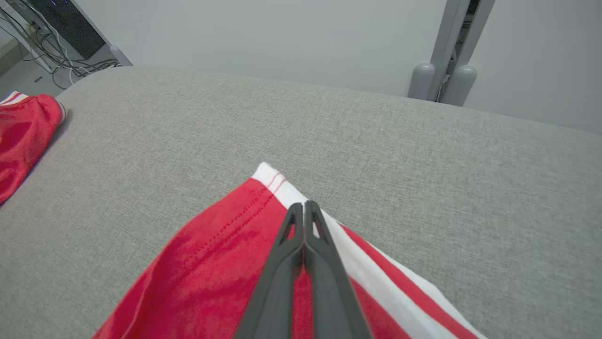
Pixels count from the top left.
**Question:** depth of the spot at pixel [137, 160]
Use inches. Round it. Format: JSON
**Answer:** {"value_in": 9}

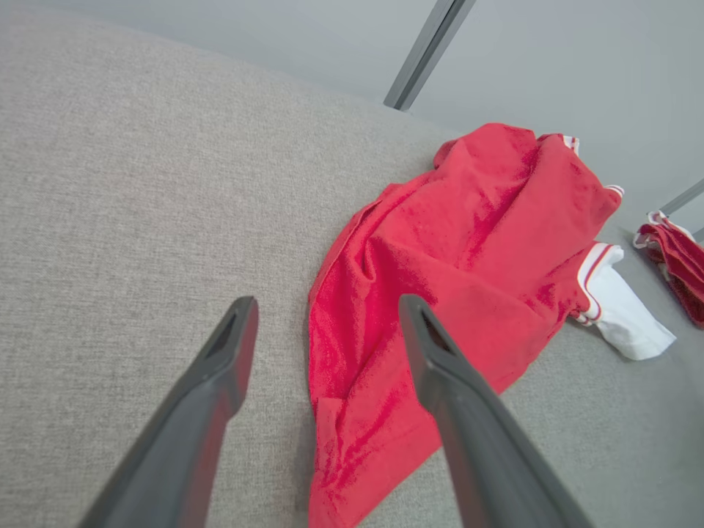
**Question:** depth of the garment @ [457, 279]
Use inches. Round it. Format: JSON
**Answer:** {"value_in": 8}

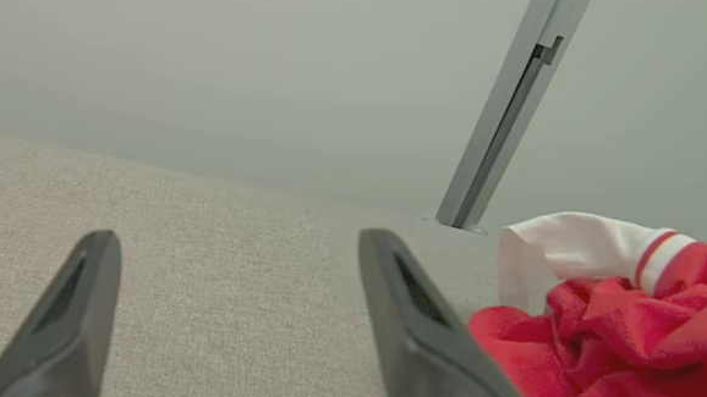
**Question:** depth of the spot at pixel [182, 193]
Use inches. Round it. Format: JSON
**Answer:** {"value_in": 16}

